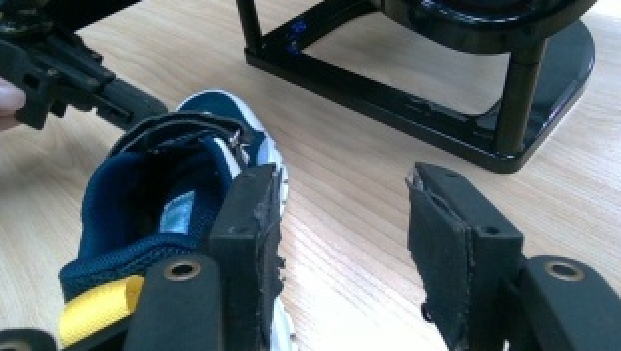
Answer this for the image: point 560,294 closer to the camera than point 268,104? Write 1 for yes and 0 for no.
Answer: 1
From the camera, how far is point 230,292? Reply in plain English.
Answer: Somewhere near 75 millimetres.
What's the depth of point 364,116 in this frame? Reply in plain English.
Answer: It's about 335 millimetres away.
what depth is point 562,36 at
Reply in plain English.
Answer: Point 562,36 sits about 349 millimetres away.
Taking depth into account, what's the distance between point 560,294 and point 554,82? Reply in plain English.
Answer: Roughly 296 millimetres in a straight line.
